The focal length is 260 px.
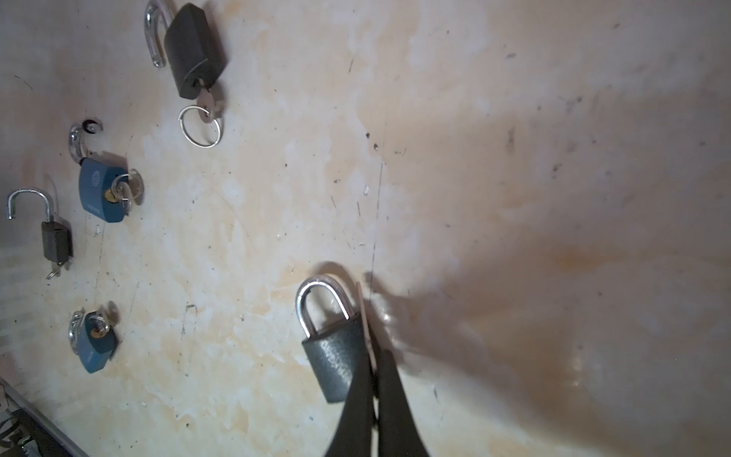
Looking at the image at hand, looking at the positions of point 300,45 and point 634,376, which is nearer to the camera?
point 634,376

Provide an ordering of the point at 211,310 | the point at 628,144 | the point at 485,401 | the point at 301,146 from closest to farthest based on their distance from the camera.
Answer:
1. the point at 628,144
2. the point at 485,401
3. the point at 301,146
4. the point at 211,310

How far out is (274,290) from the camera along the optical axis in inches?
5.33

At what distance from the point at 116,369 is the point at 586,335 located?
344mm

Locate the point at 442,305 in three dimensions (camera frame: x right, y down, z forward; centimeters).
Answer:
(2.8, 3.0, 9.9)

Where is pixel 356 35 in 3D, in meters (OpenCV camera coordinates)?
(-0.005, -0.069, 0.101)

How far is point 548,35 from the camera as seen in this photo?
0.076 metres

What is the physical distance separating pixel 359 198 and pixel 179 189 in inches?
4.99

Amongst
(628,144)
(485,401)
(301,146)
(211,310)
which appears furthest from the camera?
(211,310)

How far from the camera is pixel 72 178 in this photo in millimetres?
223

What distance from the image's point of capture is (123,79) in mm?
172

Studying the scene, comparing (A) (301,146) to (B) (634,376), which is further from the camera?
(A) (301,146)

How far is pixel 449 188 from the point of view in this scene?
0.093 m

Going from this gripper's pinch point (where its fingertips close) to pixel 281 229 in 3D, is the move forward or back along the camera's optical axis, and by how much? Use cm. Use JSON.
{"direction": "forward", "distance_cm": 3.4}

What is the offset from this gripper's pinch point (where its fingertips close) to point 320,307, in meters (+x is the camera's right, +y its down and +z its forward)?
(-0.023, -0.013, 0.029)

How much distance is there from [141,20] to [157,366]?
0.226 metres

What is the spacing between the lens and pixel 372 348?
0.359 feet

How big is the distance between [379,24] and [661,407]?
14.8 centimetres

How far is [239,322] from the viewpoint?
151 millimetres

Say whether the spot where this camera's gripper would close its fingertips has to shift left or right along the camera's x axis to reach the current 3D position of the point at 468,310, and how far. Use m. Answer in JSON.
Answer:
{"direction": "right", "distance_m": 0.037}

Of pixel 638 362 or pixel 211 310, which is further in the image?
pixel 211 310

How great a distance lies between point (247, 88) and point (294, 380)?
0.144m

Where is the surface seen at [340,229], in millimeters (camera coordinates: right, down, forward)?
(-13, 3, 114)

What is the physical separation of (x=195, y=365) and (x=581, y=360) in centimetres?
21.5

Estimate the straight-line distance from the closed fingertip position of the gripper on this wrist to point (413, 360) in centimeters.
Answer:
2.3

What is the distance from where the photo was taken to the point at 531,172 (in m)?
0.082

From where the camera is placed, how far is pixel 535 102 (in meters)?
0.079
